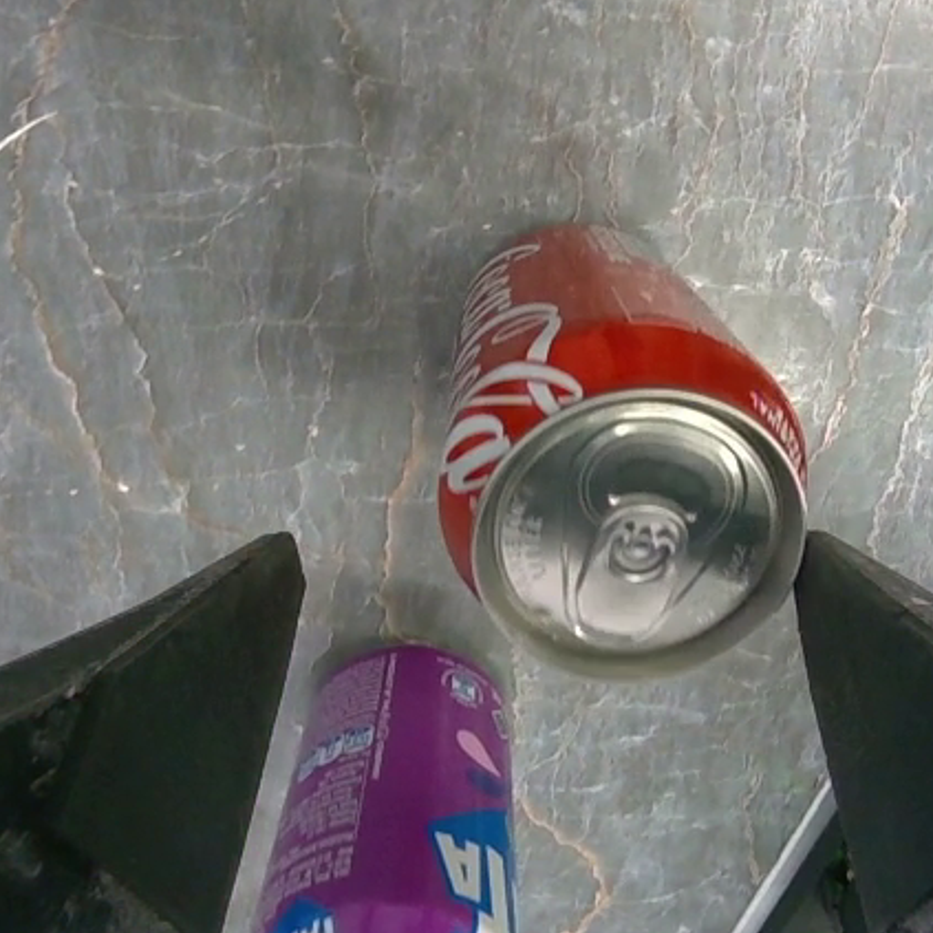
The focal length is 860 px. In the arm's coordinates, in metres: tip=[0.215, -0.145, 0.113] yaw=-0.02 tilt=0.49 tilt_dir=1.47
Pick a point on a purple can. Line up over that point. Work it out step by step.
Purple can: pixel (393, 850)
Where the gripper would land: (542, 546)
Gap right in the picture ≈ -0.035 m
Gap up in the picture ≈ -0.091 m
Picture right, in the arm's axes = (cos(yaw), sin(yaw)) = (cos(-0.02), sin(-0.02)) = (1.000, -0.020)
Picture up, in the arm's axes = (-sin(yaw), cos(yaw)) = (0.020, 1.000)
Move = gap right × picture right + gap up × picture up = -0.035 × (1.000, -0.020) + (-0.091) × (0.020, 1.000) = (-0.037, -0.090) m
Goal = tip + move = (0.215, -0.145) + (-0.037, -0.090) = (0.178, -0.235) m
Distance to move = √((-0.037)² + (-0.090)²) = 0.097 m
Lined up to begin with (within 0.02 m)? 0.097 ≥ 0.02, so no
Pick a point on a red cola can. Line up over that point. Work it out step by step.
Red cola can: pixel (623, 470)
Where the gripper would land: (542, 546)
Gap right in the picture ≈ 0.012 m
Gap up in the picture ≈ 0.020 m
Picture right, in the arm's axes = (cos(yaw), sin(yaw)) = (cos(-0.02), sin(-0.02)) = (1.000, -0.020)
Picture up, in the arm's axes = (-sin(yaw), cos(yaw)) = (0.020, 1.000)
Move = gap right × picture right + gap up × picture up = 0.012 × (1.000, -0.020) + 0.020 × (0.020, 1.000) = (0.012, 0.020) m
Goal = tip + move = (0.215, -0.145) + (0.012, 0.020) = (0.227, -0.125) m
Distance to move = √(0.012² + 0.020²) = 0.023 m
Lined up to begin with (within 0.02 m)? 0.023 ≥ 0.02, so no
